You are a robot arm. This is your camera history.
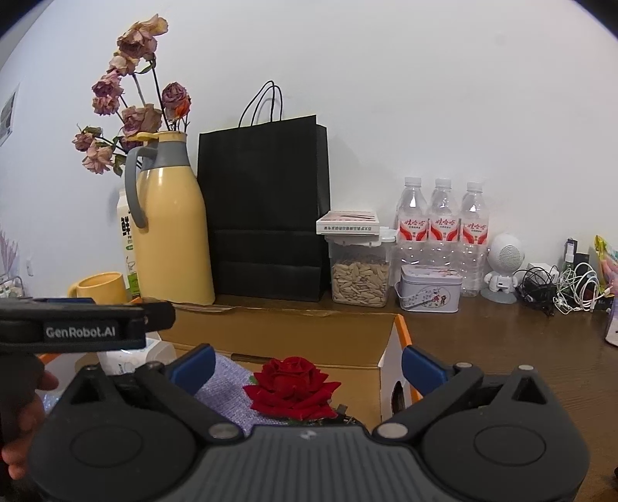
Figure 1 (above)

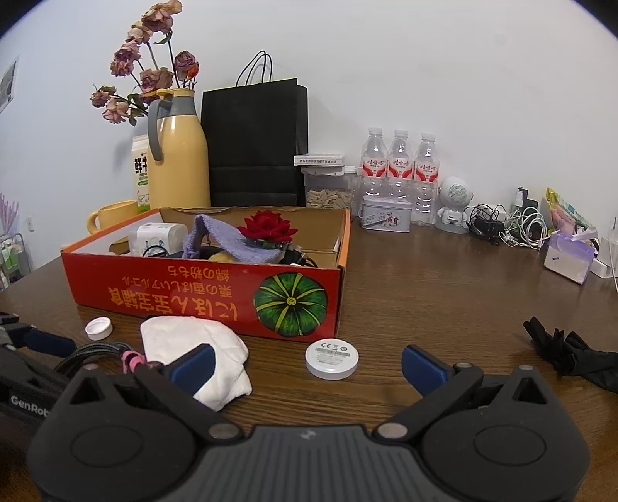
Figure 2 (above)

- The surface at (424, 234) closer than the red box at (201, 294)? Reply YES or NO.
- NO
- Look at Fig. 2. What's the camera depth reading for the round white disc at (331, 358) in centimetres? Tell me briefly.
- Estimated at 20.9 centimetres.
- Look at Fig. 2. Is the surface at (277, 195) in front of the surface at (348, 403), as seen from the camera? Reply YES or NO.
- NO
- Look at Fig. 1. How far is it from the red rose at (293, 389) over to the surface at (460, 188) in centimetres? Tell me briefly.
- They're about 52.7 centimetres apart.
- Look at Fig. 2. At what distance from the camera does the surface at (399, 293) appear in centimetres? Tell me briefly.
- It's about 33.0 centimetres away.
